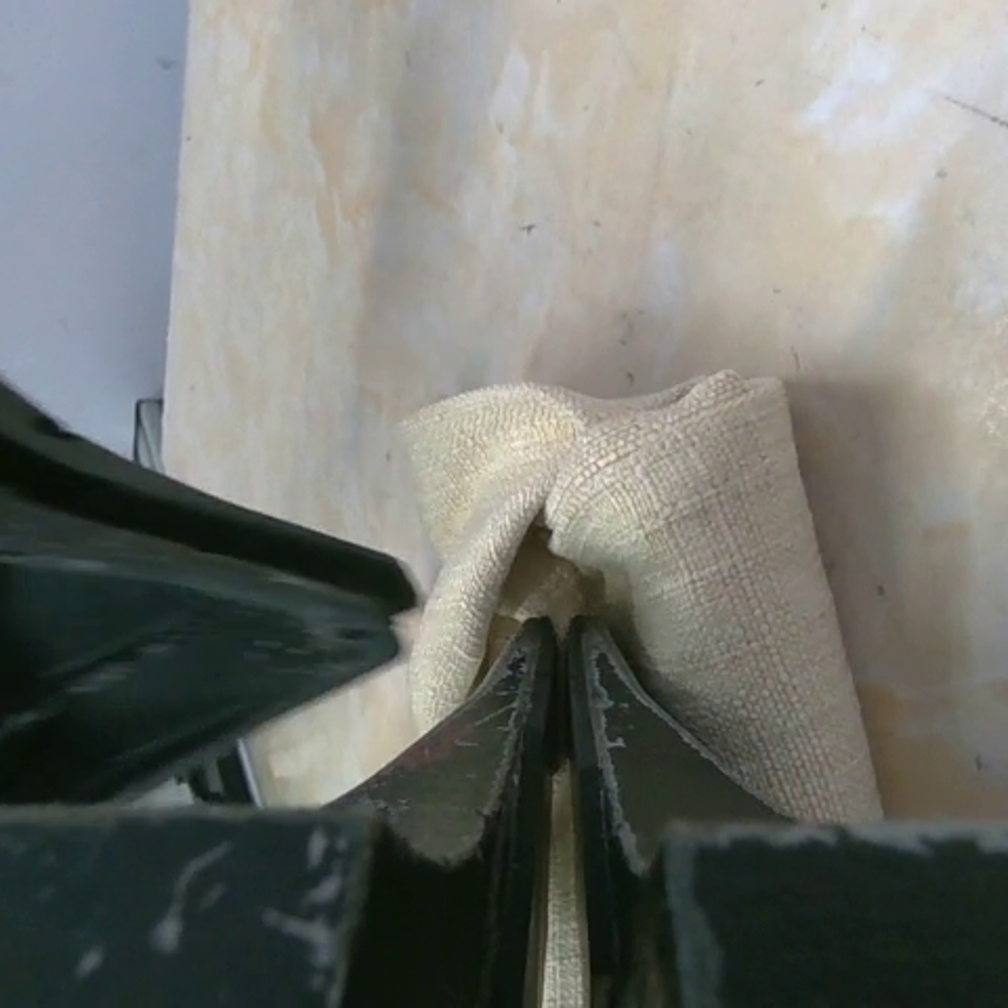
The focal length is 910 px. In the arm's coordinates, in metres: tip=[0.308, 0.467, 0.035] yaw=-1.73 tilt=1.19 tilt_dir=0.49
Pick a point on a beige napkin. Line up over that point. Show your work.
Beige napkin: pixel (616, 509)
Spot straight below the gripper: (564, 635)
Gap right in the picture ≈ 0.034 m
Gap up in the picture ≈ 0.022 m
Picture right, in the arm's axes = (cos(yaw), sin(yaw)) = (cos(-1.73), sin(-1.73)) = (-0.159, -0.987)
Picture up, in the arm's axes = (-sin(yaw), cos(yaw)) = (0.987, -0.159)
Move = gap right × picture right + gap up × picture up = 0.034 × (-0.159, -0.987) + 0.022 × (0.987, -0.159) = (0.016, -0.037) m
Target = tip + move = (0.308, 0.467) + (0.016, -0.037) = (0.324, 0.430) m
Distance to move = √(0.016² + (-0.037)²) = 0.040 m
Lined up before the move (within 0.02 m)? 0.040 ≥ 0.02, so no
